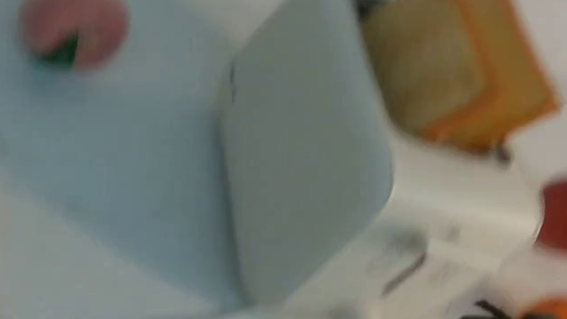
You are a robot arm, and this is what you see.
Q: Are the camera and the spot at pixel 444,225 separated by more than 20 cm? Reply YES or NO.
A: YES
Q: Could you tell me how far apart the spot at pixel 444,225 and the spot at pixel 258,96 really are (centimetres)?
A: 17.7 cm
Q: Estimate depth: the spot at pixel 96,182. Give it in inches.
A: 22.9 in
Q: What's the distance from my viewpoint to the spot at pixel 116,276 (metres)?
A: 0.534 m
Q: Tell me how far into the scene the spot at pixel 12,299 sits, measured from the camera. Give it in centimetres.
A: 47.3 cm
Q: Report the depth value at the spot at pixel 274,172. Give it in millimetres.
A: 527 mm
